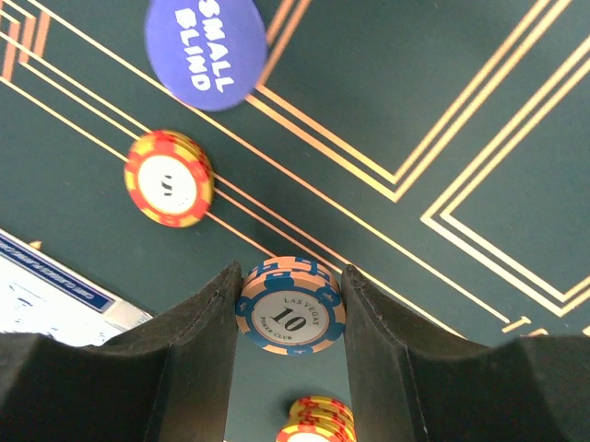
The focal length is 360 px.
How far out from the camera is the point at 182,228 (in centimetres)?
17.8

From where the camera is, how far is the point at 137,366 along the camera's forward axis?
5.0 centimetres

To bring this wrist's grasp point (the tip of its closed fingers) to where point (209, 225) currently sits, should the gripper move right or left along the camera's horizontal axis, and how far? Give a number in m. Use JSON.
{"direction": "left", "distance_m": 0.040}

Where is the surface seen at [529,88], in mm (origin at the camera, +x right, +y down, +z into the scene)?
(82, -48, 125)

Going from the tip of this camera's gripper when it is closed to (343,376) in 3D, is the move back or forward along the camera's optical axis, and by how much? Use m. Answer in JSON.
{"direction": "forward", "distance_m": 0.051}

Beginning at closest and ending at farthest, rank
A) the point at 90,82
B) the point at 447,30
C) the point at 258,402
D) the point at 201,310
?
1. the point at 201,310
2. the point at 447,30
3. the point at 90,82
4. the point at 258,402

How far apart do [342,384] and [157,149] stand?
0.16m

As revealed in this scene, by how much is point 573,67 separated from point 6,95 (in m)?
0.23

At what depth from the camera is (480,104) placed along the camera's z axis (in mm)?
130

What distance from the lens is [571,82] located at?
0.400 ft

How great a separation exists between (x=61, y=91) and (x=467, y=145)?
17.4cm

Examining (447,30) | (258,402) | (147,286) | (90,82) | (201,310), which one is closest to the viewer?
(201,310)

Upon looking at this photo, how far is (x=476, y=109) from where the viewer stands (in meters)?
0.13

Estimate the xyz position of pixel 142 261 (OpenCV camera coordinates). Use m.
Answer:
(-0.082, 0.019, 0.192)

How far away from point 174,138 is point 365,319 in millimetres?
108

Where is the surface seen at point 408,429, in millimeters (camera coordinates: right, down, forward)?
(21, 38, 67)

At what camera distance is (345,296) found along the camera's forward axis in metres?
0.14

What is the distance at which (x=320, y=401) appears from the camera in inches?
8.15

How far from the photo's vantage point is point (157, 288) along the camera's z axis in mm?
199

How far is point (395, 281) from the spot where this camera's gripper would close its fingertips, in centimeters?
5.2

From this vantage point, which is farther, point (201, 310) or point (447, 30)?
point (447, 30)

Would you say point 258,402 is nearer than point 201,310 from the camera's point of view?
No

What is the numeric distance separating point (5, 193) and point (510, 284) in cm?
25.5

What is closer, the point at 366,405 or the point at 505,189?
the point at 366,405

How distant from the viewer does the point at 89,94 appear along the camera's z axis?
0.16 metres

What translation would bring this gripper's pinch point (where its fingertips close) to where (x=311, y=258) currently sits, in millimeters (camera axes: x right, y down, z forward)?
(9, -4, 22)

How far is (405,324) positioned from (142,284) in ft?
0.52
